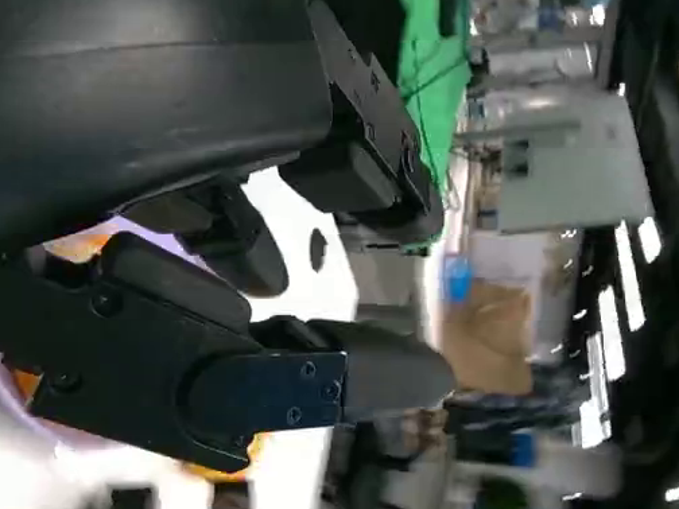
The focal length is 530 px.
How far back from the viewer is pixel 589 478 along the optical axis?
4550 mm

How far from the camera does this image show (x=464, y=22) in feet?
4.124

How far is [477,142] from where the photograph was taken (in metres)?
1.520

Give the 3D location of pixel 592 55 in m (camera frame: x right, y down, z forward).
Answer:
(2.604, -2.056, 5.523)

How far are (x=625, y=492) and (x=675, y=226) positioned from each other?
91.79 inches

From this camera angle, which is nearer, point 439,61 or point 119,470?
point 119,470

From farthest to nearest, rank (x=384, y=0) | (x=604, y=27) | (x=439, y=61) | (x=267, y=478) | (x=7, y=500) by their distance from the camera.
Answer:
(x=604, y=27) > (x=439, y=61) > (x=384, y=0) > (x=267, y=478) > (x=7, y=500)

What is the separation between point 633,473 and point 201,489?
5.087 metres

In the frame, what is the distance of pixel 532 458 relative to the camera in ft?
15.372

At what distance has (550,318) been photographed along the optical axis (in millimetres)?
5726

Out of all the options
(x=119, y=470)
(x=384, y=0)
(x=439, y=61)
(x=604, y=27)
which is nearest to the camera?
(x=119, y=470)

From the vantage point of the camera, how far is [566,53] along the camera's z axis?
556.5cm

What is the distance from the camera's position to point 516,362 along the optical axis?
1426 millimetres

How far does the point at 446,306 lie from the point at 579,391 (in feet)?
2.190

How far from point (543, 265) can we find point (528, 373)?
15.415 ft

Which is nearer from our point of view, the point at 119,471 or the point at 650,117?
the point at 119,471

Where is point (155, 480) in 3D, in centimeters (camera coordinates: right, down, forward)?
(-13.2, 16.3, 37.2)

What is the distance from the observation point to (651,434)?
13.584 ft

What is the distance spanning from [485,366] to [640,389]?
3638 mm

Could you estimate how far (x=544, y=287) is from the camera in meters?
5.769

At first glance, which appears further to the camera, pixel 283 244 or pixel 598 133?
pixel 598 133

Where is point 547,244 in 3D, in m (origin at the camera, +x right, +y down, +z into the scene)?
(2.269, -0.107, 5.789)

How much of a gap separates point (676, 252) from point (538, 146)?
125.43 inches
